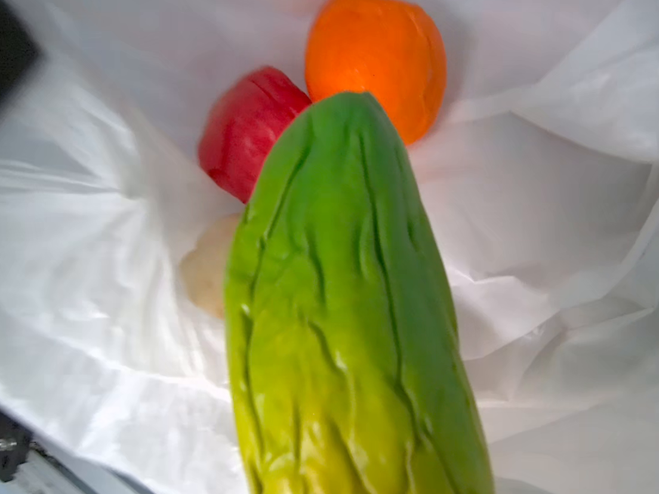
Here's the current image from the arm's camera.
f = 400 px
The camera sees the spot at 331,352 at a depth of 67 mm.
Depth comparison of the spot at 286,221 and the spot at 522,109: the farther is the spot at 522,109.
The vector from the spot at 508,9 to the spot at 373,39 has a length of 95 mm.
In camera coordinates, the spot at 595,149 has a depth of 197 mm.
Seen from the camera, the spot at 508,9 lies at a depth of 226 mm.
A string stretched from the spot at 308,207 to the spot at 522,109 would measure 187 mm.
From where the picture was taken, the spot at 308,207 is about 77 mm away.
